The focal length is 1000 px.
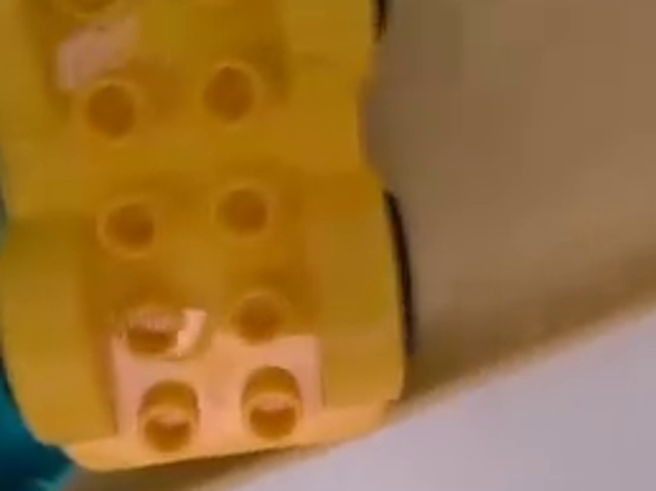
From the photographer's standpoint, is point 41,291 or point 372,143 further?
point 372,143

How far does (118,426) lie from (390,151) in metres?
0.06

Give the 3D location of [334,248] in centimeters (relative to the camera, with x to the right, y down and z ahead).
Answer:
(0.1, 0.1, 13.9)

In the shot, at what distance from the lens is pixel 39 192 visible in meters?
0.14

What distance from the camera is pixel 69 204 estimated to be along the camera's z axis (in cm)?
13.6

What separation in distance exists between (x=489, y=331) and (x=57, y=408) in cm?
7.6

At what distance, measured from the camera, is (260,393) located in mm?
141

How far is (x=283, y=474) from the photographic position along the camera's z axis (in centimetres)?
18.0

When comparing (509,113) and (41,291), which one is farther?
(509,113)

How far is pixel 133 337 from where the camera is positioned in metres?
0.14

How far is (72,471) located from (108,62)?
0.08 metres

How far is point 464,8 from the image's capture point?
0.16 metres

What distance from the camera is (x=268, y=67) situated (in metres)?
0.14

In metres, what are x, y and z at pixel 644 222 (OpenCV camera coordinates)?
(0.053, -0.004, 0.171)

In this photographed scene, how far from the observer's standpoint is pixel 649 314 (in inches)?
6.94

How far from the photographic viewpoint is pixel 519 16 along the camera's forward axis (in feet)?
0.53

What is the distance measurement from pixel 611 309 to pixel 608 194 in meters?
0.02

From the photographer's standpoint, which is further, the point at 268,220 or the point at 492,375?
the point at 492,375

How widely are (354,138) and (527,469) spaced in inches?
3.12

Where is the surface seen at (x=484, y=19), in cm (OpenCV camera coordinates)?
(2.4, -3.5, 16.0)
